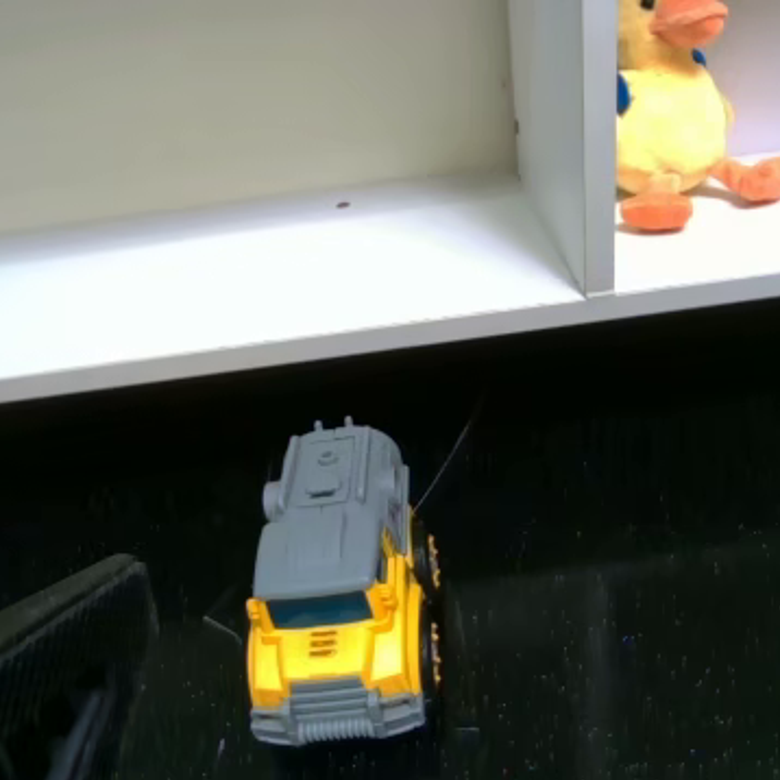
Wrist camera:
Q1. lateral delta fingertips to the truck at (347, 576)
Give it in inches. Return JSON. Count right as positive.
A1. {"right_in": -1.5}

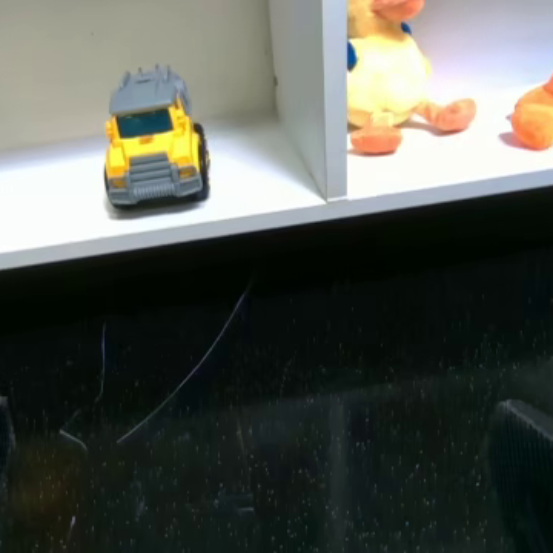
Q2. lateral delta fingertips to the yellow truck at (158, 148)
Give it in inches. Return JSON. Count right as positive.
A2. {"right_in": -1.9}

